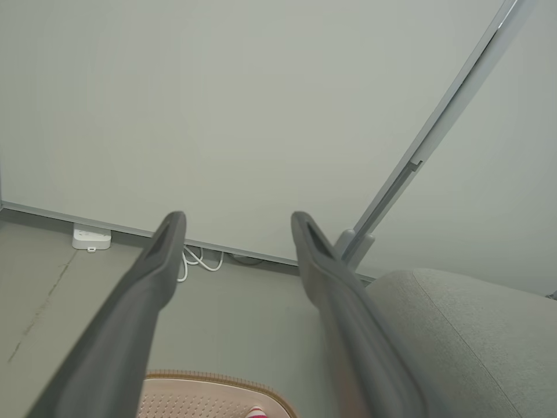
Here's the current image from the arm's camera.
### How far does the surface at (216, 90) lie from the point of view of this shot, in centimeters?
approximately 59.6 cm

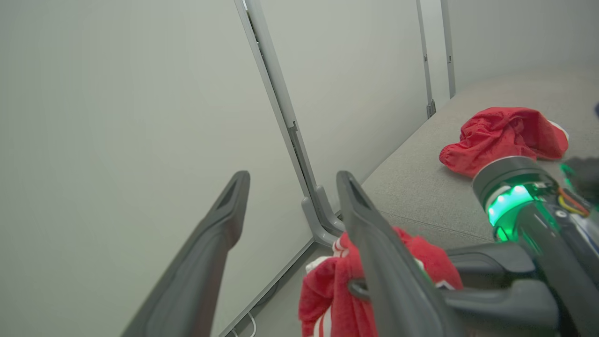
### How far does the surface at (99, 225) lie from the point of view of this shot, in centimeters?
approximately 43.9 cm

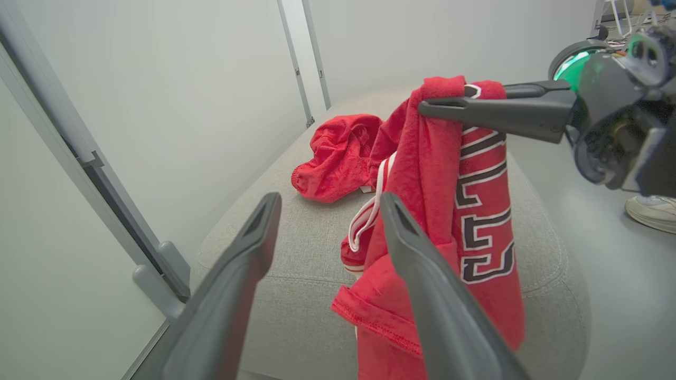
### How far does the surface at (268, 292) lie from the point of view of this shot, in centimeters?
approximately 34.0 cm

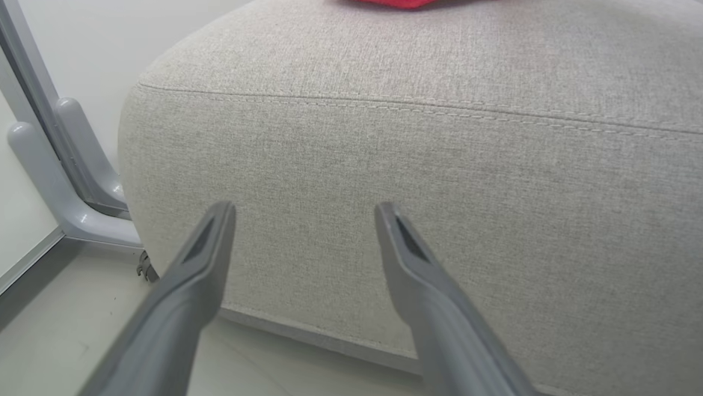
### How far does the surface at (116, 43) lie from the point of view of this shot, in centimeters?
approximately 57.0 cm

